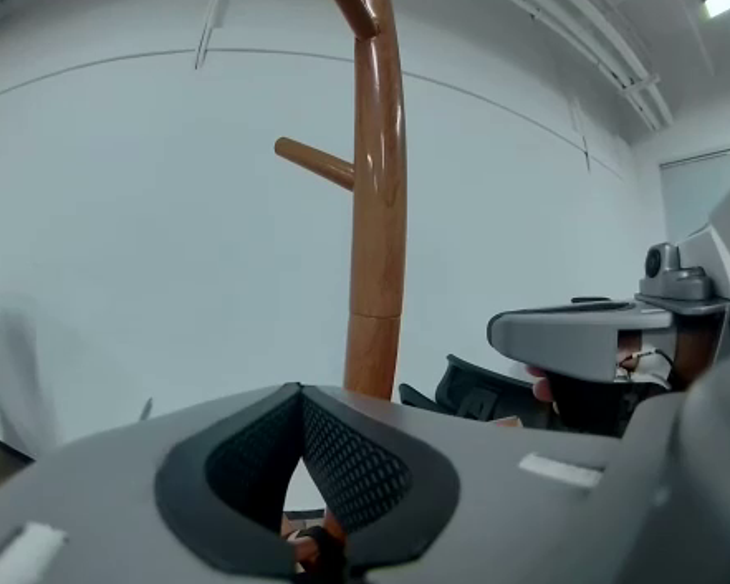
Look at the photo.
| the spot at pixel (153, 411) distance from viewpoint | 73.0 cm |
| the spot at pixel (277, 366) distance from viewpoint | 89.1 cm |
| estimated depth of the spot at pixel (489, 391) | 51.2 cm |
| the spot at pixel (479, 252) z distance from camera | 113.9 cm |
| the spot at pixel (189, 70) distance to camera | 61.8 cm |
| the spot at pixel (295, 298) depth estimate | 88.6 cm |
